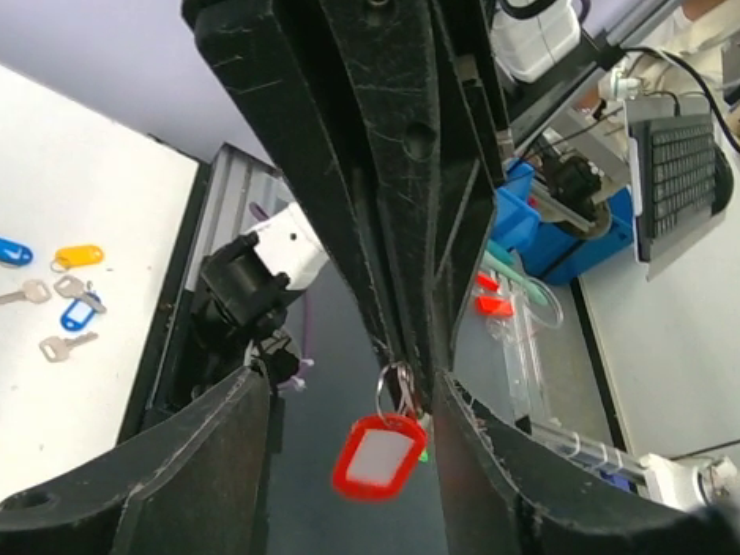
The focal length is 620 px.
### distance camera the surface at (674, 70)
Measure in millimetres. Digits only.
741

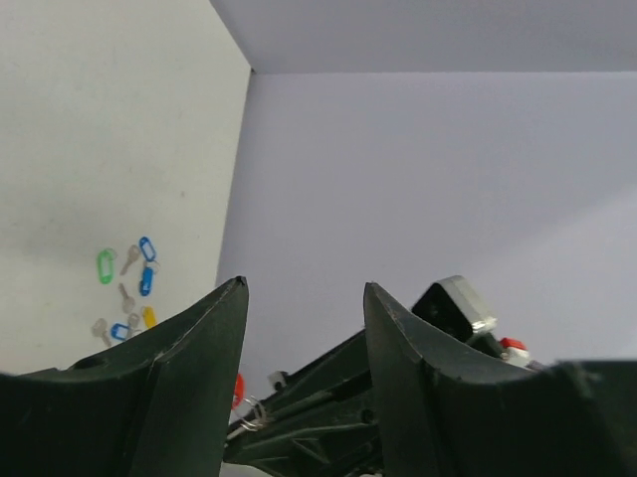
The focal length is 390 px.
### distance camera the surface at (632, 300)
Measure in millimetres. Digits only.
753

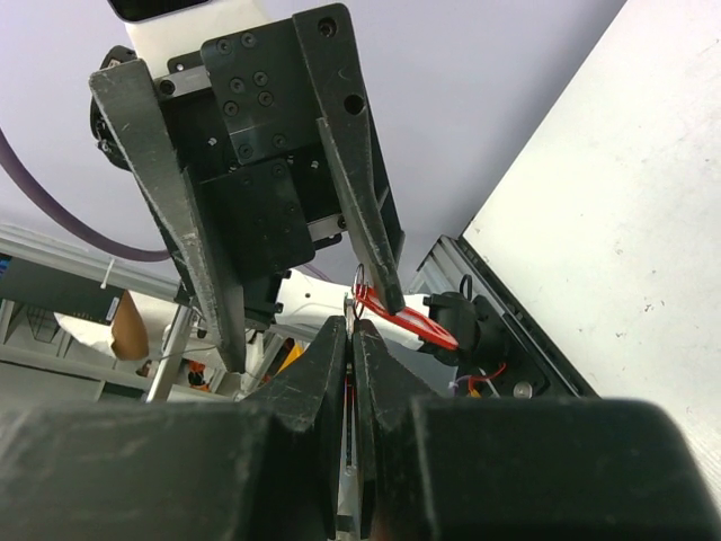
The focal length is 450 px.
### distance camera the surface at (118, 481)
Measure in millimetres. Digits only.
30

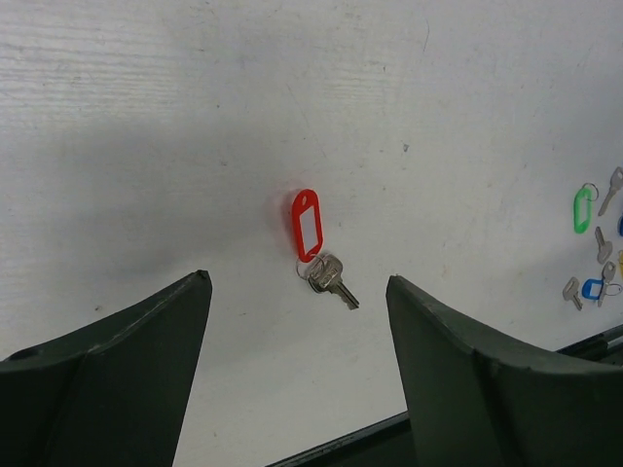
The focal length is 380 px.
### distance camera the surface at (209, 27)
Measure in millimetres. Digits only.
184

